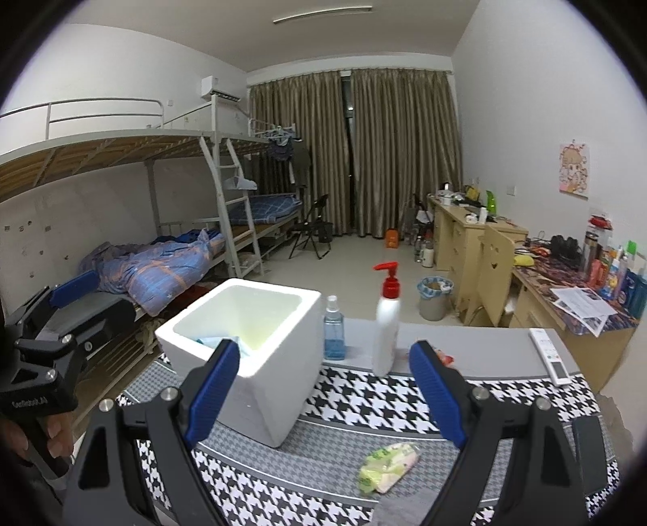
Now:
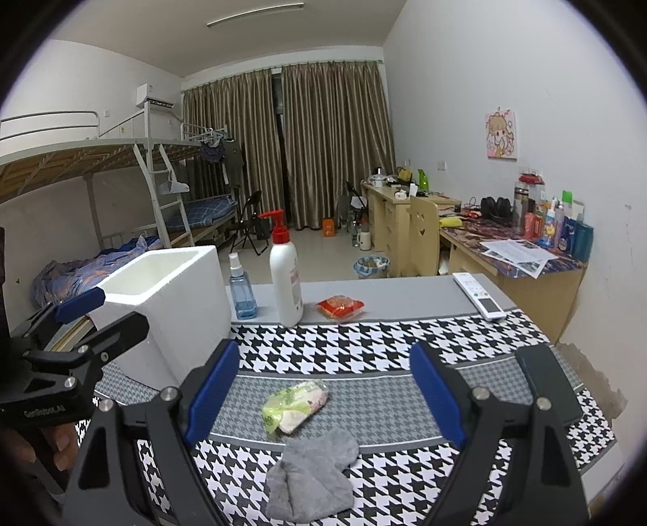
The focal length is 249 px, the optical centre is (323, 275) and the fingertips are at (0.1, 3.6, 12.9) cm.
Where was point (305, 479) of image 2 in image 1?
out of view
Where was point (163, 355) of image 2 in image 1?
[263, 419]
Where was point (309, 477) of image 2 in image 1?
out of view
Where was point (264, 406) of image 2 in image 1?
[362, 466]
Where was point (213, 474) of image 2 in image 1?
[302, 524]
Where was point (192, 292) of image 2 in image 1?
[295, 349]
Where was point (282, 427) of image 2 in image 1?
[379, 488]
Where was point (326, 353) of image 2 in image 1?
[416, 410]
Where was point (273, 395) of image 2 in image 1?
[373, 457]
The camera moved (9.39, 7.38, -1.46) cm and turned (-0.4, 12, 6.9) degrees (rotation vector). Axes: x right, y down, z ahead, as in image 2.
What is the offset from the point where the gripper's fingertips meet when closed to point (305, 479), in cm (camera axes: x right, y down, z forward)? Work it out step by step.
Match in image 1: out of view, so can't triangulate
Depth by eye ≈ 17.9 cm
Right of the camera ≈ -1.8 cm
Down from the camera ≈ 19.7 cm
Offset = (right, down, depth) − fingertips = (-1.8, 19.7, 17.9) − (0.1, 3.6, 12.9) = (-1.9, 16.1, 5.0) cm
Between the fingers? no
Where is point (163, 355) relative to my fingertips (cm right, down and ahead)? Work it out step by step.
Match in image 1: (263, 419)
Lens distortion: too large to triangulate
Depth by eye ≈ 23.8 cm
Right of the camera ≈ -19.1 cm
Down from the camera ≈ 9.5 cm
Offset = (right, down, depth) − fingertips = (-19.1, 9.5, 23.8) − (0.1, 3.6, 12.9) = (-19.2, 5.9, 10.9) cm
Between the fingers? no
